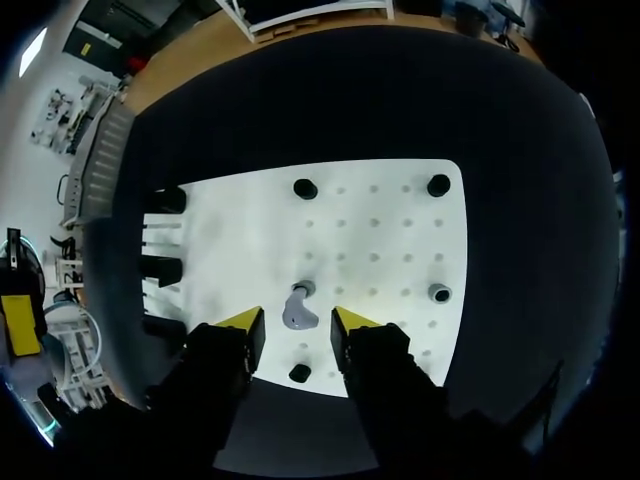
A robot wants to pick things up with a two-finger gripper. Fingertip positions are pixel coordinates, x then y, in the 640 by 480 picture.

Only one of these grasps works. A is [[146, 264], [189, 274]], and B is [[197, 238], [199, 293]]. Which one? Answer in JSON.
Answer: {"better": "A", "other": "misses"}

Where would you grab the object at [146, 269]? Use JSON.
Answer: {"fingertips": [[165, 244], [165, 290]]}

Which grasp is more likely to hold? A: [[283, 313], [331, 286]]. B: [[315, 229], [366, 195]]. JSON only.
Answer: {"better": "A", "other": "misses"}

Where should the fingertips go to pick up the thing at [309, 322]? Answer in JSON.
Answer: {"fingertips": [[277, 331], [341, 268]]}

